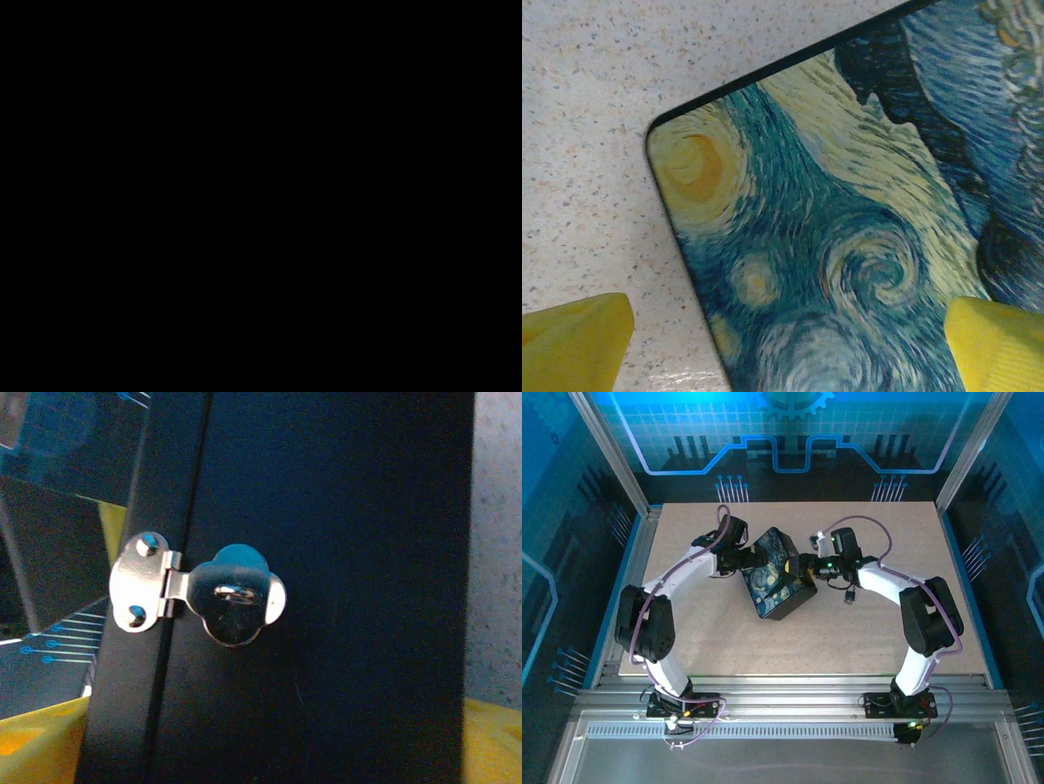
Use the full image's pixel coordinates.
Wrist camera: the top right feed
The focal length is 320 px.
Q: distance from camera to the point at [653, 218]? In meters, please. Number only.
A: 0.191
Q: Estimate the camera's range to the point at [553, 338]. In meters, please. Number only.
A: 0.066
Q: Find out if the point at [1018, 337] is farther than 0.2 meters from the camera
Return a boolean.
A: false
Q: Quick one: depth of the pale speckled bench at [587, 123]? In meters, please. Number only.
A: 0.180
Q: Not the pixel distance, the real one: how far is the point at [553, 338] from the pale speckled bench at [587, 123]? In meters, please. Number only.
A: 0.150
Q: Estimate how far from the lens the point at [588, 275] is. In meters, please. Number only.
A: 0.182
